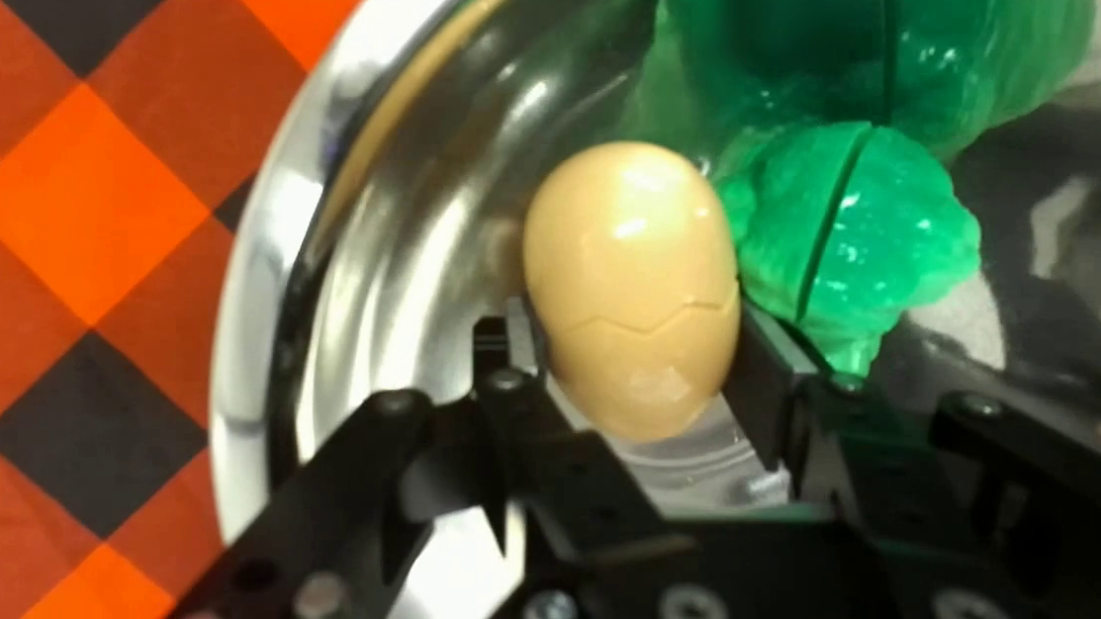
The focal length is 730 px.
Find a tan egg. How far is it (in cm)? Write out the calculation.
Position in the image: (631, 271)
Opposite edges: (536, 310), (736, 270)
Size in pixels = √((736 − 536)² + (310 − 270)²) = 204 px
True size ≈ 4.0 cm
Depth = focal length × true size / size in pixels = 730 × 4.0 / 204 = 14.3 cm
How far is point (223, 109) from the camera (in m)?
0.176
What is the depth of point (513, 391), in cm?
12.4
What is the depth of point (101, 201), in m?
0.177
